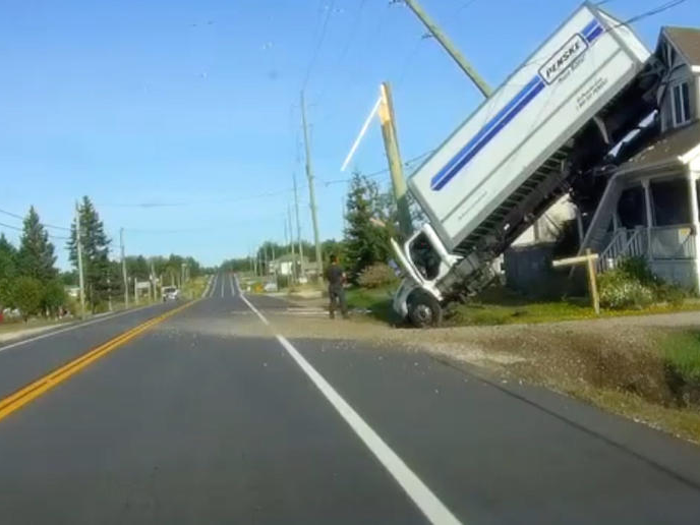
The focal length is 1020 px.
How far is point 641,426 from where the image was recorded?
1019cm

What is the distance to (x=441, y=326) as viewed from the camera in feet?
86.4

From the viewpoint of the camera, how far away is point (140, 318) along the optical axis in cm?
4491

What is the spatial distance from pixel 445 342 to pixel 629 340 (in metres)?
4.34

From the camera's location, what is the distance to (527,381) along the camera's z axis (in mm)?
14523

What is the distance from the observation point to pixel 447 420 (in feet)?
36.1

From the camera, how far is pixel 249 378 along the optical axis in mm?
16043

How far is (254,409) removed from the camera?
12520 millimetres

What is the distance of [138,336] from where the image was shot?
29230mm

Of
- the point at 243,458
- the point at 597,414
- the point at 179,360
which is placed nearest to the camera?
the point at 243,458

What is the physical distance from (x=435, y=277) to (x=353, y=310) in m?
10.6

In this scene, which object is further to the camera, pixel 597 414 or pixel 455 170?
pixel 455 170

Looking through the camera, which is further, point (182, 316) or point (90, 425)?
point (182, 316)

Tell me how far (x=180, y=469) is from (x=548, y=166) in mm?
19292

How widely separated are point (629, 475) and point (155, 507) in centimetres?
365

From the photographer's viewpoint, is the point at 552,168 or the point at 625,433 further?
the point at 552,168

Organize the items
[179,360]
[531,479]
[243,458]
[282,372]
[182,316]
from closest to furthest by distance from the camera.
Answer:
[531,479]
[243,458]
[282,372]
[179,360]
[182,316]

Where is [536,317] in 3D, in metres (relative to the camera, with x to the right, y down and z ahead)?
(4.50, 1.34, 24.33)

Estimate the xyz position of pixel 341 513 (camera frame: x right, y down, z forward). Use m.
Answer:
(-0.06, 1.77, 7.17)

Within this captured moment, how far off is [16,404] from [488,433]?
729 cm

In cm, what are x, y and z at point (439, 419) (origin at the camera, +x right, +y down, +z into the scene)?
(97, 172, 1109)

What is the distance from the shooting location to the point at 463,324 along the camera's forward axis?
2633cm

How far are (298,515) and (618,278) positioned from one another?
19332mm
